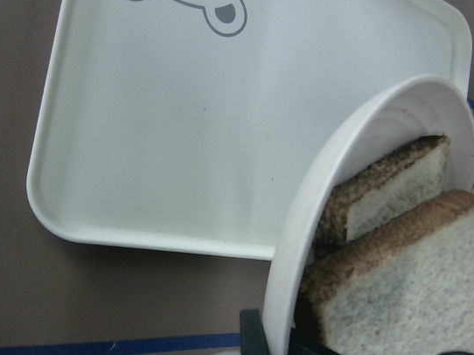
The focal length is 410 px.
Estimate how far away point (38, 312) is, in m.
0.240
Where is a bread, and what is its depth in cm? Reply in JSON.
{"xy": [402, 180], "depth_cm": 21.8}
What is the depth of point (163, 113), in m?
0.272
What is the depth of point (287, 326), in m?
0.134
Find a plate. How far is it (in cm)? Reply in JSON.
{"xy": [196, 95], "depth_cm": 28.4}
